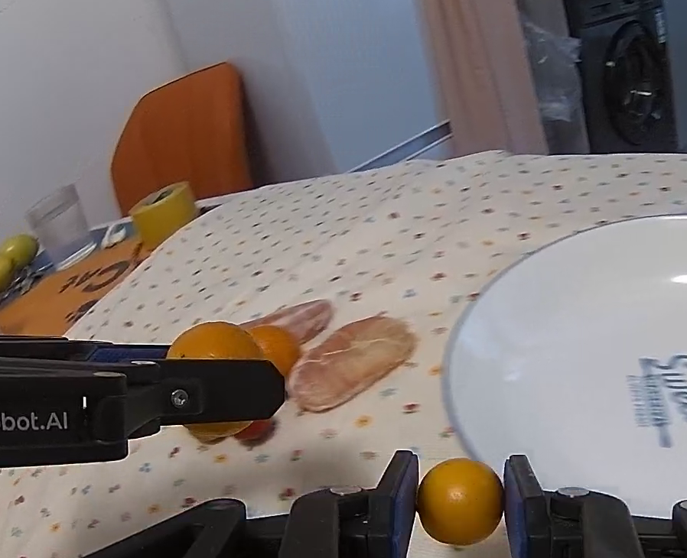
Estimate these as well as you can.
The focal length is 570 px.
Operator: What is the distance between the camera and the spot at pixel (x=669, y=394), in inches? Tell me briefly.
Robot: Somewhere near 8.5 in.
Operator: distance from the spot at pixel (x=669, y=394) to the spot at pixel (x=470, y=64), in inches? Tell me briefly.
Robot: Estimated: 45.5 in.
Operator: Between the spot at pixel (x=203, y=546) and the spot at pixel (x=24, y=98), which is at greater depth? Tell me briefly.
Robot: The spot at pixel (x=24, y=98) is further away.
